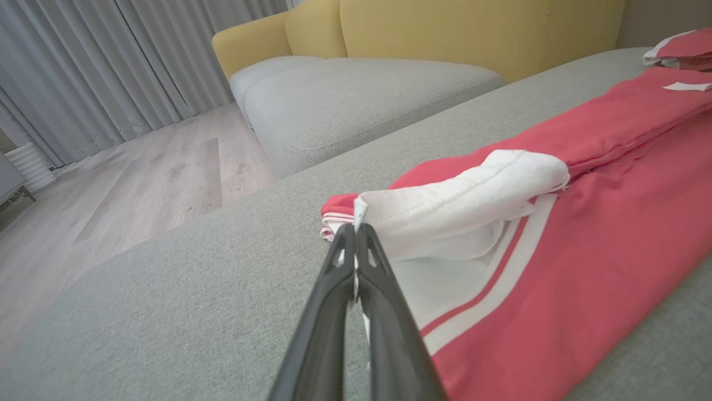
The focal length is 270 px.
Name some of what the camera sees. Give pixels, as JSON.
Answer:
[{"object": "white band", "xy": [461, 195]}]

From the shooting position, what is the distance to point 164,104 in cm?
290.6

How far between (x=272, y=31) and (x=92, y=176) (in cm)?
186.3

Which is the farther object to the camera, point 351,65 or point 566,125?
point 351,65

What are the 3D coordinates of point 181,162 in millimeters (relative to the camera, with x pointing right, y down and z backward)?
(-1142, -324, -1755)

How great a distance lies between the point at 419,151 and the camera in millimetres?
297

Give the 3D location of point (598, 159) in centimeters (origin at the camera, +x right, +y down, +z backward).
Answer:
(16.6, -3.6, -17.9)

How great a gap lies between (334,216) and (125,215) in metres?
1.561

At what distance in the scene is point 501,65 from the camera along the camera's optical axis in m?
0.669

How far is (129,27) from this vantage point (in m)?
2.509

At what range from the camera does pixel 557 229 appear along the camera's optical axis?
0.149 meters

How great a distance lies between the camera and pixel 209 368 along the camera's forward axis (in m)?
0.157

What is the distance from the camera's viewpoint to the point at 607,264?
0.134 m

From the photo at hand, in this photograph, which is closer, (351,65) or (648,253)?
(648,253)

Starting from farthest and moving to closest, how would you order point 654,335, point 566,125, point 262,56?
point 262,56
point 566,125
point 654,335

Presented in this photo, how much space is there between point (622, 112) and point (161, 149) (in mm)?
2698

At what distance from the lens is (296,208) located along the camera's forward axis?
27.1 centimetres

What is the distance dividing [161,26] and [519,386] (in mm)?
3756
